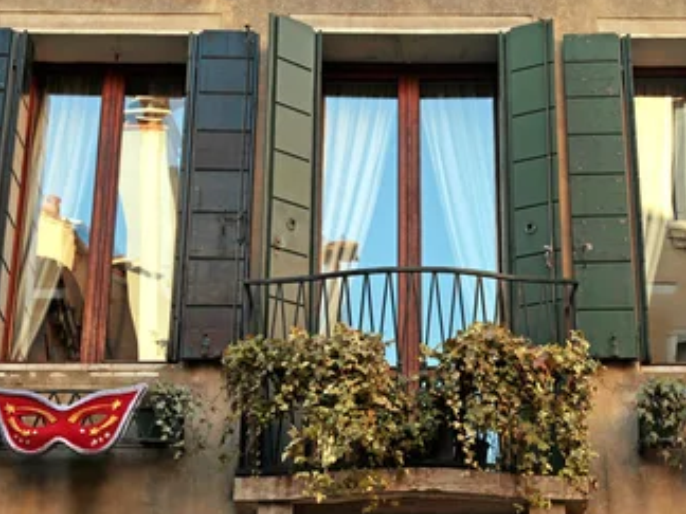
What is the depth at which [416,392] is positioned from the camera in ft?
30.8

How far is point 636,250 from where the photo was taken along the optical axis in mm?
10183

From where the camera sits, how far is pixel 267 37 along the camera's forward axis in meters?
10.7

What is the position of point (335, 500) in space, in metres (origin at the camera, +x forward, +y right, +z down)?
(9.00, -0.04, 1.18)

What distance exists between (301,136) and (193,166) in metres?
0.63

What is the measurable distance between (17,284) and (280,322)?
1.61 meters

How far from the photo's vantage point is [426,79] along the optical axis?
36.6 feet

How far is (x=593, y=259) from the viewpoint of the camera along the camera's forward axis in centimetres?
1004

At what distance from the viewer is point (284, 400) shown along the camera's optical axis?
9.09 meters

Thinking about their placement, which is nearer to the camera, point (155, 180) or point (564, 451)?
point (564, 451)

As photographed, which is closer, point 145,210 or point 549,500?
point 549,500

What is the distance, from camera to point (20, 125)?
10696mm

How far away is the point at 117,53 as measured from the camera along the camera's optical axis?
1095 centimetres

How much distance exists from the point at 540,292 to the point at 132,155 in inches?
103

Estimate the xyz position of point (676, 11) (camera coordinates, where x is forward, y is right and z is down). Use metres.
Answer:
(10.70, 1.94, -1.43)

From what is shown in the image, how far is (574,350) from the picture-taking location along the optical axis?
9298 mm

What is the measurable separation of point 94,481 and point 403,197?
2.50 m

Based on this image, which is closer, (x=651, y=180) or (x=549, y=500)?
(x=549, y=500)

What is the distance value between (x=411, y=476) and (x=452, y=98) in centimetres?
295

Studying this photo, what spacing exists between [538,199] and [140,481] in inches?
104

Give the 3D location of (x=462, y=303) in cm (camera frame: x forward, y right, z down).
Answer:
(986, 64, 25)
